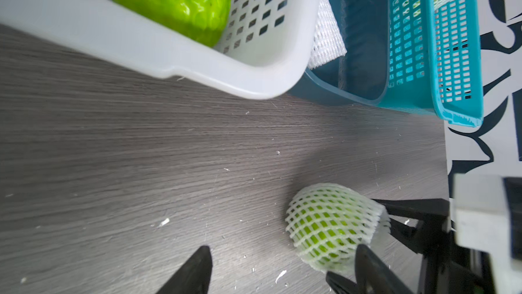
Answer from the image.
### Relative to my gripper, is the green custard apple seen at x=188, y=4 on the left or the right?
left

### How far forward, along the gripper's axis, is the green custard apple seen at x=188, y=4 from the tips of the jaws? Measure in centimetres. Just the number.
7

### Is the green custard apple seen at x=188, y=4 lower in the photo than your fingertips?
no

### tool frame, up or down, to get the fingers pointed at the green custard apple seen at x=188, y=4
up

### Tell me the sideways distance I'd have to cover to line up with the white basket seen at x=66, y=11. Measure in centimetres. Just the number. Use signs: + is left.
+6

